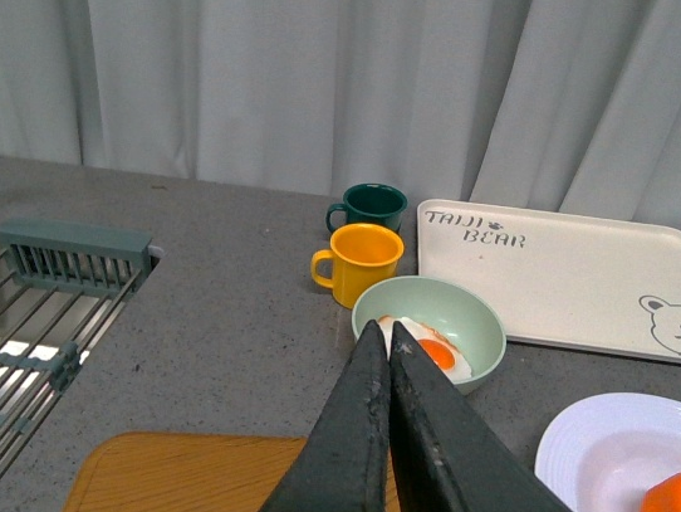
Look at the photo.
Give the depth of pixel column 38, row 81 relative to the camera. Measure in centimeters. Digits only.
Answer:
70.5
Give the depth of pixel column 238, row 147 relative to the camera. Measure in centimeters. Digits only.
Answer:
72.7
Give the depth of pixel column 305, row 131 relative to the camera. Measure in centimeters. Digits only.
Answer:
69.5
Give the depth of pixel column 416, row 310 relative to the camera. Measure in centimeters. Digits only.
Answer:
50.4
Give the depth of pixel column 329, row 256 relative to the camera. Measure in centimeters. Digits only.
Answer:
52.3
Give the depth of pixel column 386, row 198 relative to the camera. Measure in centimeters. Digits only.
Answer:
63.0
